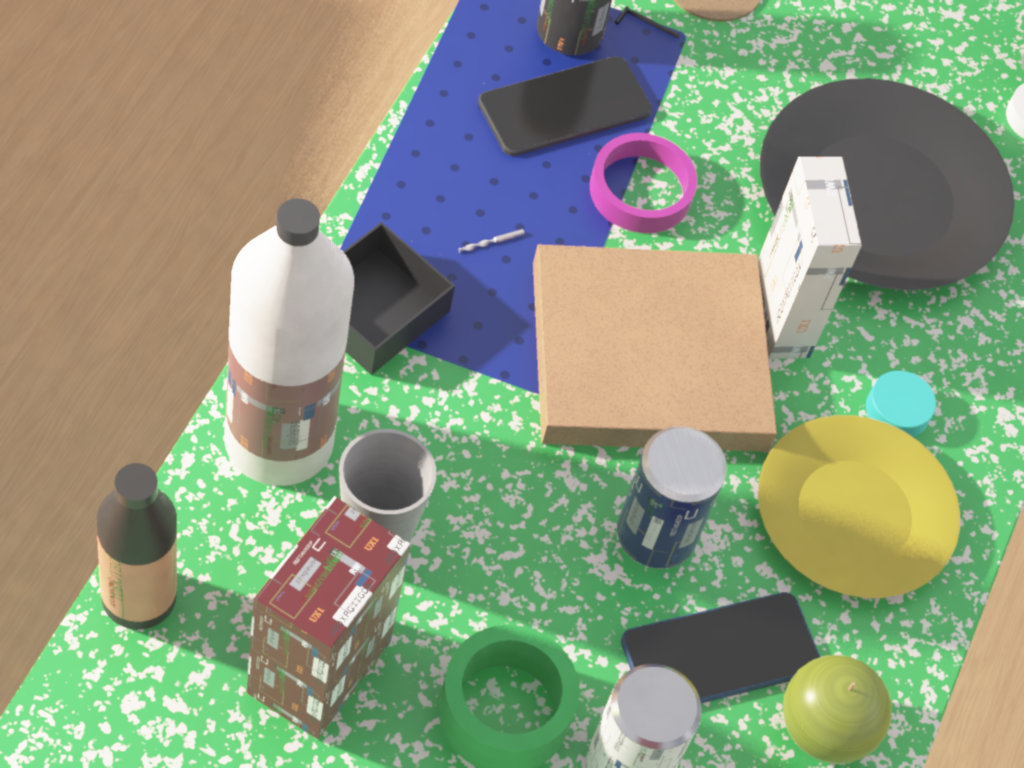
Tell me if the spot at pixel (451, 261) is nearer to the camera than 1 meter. No.
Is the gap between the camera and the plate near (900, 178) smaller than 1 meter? No.
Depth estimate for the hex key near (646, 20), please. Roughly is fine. Approx. 2.1 meters.
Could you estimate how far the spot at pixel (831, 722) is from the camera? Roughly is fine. Approx. 1.7 meters.
